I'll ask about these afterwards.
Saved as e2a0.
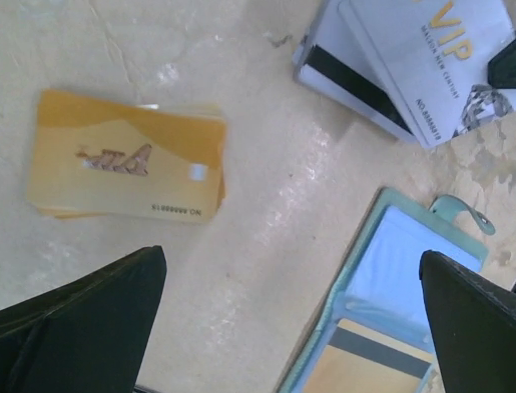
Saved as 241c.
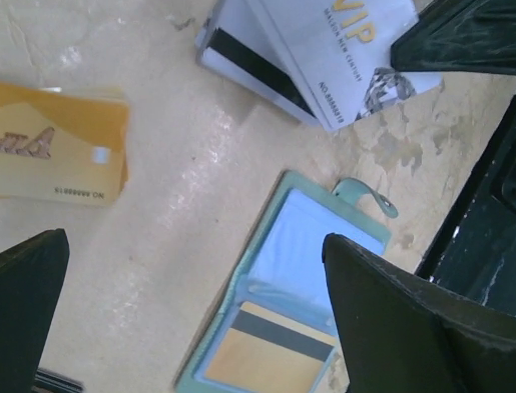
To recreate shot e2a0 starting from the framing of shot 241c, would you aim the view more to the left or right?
left

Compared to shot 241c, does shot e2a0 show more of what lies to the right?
no

